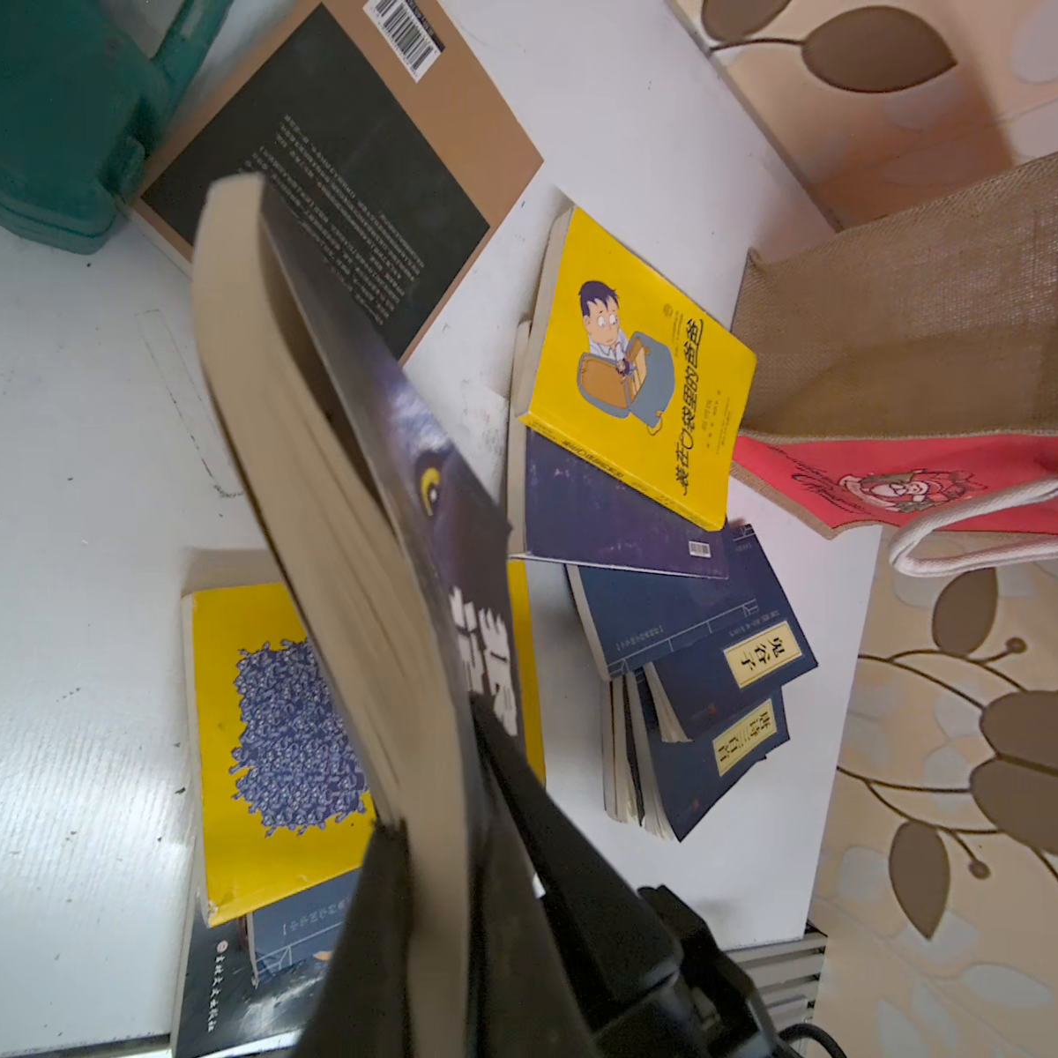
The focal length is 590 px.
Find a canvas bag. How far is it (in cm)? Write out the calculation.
Position in the image: (950, 406)
Edge pixels: (914, 207), (1011, 563)
Size in the image = √((1011 − 914)² + (563 − 207)²) = 369 px
True size ≈ 27.4 cm
Depth = focal length × true size / size in the image = 590 × 27.4 / 369 = 43.8 cm
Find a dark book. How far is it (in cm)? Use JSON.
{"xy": [691, 773], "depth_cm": 46.9}
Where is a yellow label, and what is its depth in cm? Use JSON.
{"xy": [762, 651], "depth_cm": 49.9}
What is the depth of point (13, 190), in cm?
21.2
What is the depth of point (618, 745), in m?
0.457
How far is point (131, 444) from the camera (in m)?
0.277
